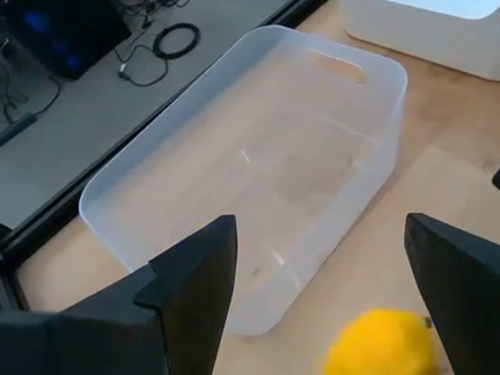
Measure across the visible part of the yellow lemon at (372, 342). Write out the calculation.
True size ≈ 4.7 cm
Opposite edges: (336, 342), (432, 342)
Apparent size = 432 - 336 = 96 px
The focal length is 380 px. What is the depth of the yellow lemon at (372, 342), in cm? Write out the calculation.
Distance from the camera = focal length · true size / apparent size = 380 · 4.7 / 96 = 18.6 cm
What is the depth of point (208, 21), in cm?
206.7
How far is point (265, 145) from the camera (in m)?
0.331
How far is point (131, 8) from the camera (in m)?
2.361
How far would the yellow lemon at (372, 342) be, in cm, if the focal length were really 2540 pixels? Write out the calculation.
Distance from the camera = focal length · true size / apparent size = 2540 · 4.7 / 96 = 124.4 cm
